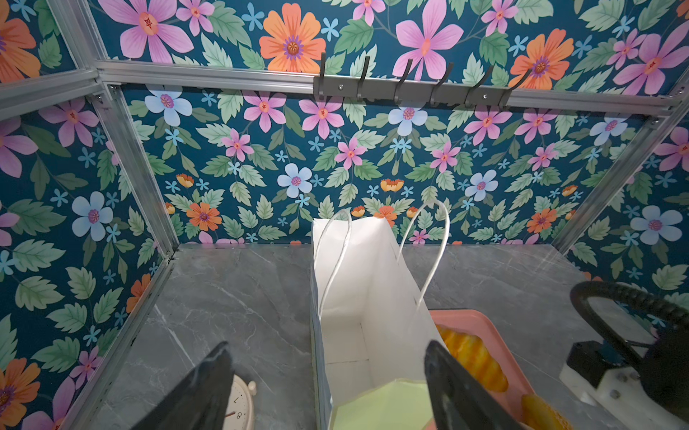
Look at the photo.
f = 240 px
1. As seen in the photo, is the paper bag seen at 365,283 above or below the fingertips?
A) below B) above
B)
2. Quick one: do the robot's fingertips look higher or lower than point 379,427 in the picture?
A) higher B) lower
A)
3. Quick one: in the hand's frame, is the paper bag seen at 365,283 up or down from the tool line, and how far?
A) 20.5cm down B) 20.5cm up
A)
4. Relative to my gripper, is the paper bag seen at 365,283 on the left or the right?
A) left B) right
B)
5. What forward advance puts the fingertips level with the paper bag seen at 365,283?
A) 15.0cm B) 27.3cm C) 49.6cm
B)
